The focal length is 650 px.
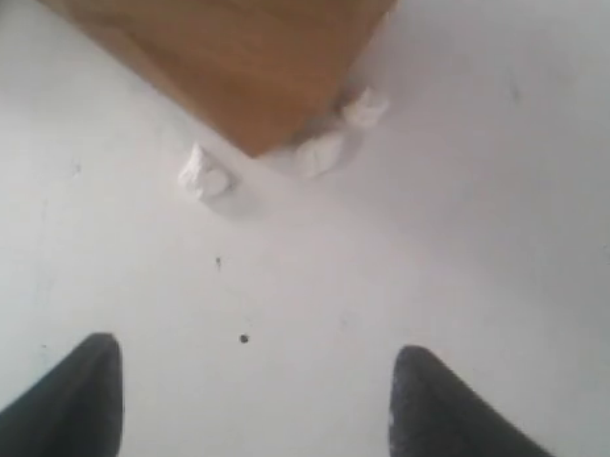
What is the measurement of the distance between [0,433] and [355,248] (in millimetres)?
273

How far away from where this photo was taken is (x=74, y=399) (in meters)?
0.089

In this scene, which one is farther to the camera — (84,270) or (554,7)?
(554,7)

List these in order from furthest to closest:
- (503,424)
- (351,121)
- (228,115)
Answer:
(351,121), (228,115), (503,424)

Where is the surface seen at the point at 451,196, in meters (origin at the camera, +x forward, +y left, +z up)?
(0.356, -0.078, 0.017)

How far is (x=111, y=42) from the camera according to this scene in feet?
0.989

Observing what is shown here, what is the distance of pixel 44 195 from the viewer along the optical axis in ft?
1.131

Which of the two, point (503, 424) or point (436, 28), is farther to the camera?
point (436, 28)

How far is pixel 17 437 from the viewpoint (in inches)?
3.10

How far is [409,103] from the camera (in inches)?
14.72

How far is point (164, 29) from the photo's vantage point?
0.259m

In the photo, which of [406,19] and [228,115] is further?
[406,19]

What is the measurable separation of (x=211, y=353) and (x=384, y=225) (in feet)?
0.369

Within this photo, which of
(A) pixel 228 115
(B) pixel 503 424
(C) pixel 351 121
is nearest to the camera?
(B) pixel 503 424

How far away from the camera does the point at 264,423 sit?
1.032 feet

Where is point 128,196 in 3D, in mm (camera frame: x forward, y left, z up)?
(347, 96, 17)

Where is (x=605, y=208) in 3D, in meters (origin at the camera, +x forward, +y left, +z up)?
(0.359, -0.159, 0.011)

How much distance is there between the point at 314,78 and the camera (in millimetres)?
290

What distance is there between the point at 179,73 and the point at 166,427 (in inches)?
6.62

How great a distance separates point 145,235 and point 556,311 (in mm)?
214

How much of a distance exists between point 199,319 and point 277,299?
41 millimetres

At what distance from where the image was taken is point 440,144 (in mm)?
367

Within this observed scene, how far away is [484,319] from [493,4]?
0.192 metres
